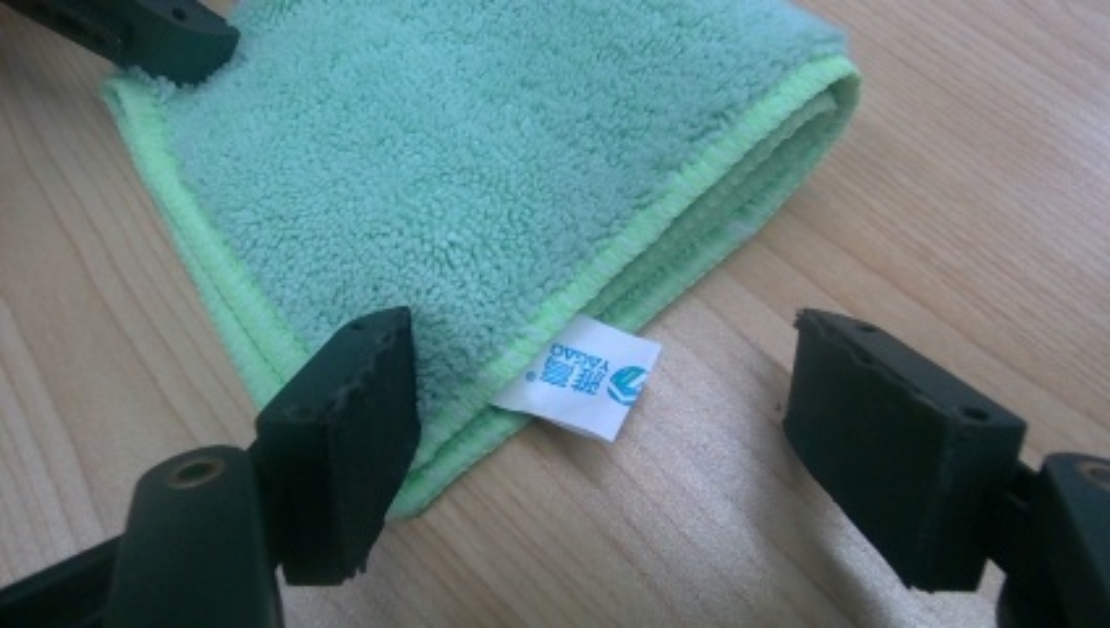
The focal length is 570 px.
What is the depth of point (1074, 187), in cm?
12.2
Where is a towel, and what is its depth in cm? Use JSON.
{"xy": [459, 171], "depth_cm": 9.9}
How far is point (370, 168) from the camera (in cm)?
10.3
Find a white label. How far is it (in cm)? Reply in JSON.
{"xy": [585, 375], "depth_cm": 8.9}
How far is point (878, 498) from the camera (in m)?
0.07
